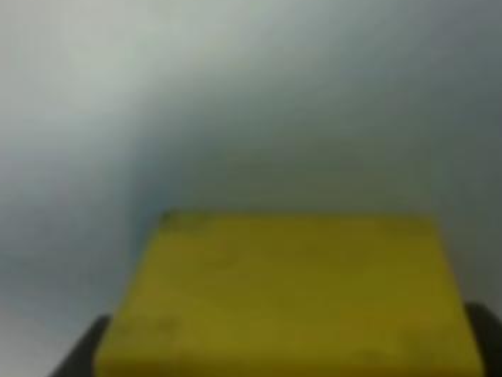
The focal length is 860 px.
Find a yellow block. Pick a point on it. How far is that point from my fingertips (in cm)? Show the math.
Where the fingertips would meet: at (270, 353), depth ≈ 12.0 cm
Yellow block: at (280, 346), depth ≈ 10.2 cm
Forward = object depth − fingertip depth = 10.2 − 12.0 = -1.8 cm
Right of the fingertips ≈ 0.1 cm
Down from the fingertips ≈ -0.5 cm
Total distance = √(forward² + right² + down²) = √((-1.8)² + 0.1² + (-0.5)²) = 1.9 cm
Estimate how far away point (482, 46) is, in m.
0.12
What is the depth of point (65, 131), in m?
0.12
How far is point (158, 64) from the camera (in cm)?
11.7
